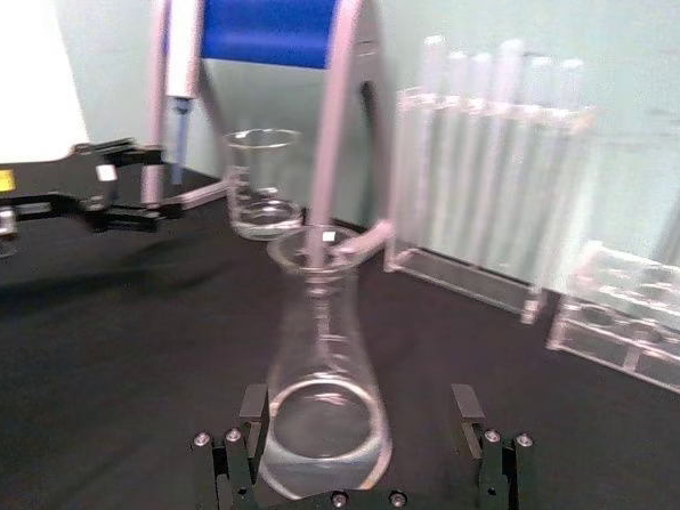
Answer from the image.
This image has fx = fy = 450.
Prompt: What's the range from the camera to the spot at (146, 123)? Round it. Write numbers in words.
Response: Eighty-four centimetres.

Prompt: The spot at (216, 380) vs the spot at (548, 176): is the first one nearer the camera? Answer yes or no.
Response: Yes.

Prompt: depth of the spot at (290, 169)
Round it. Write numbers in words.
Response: Fifty-four centimetres.

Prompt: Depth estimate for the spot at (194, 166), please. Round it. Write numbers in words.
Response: Seventy-nine centimetres.

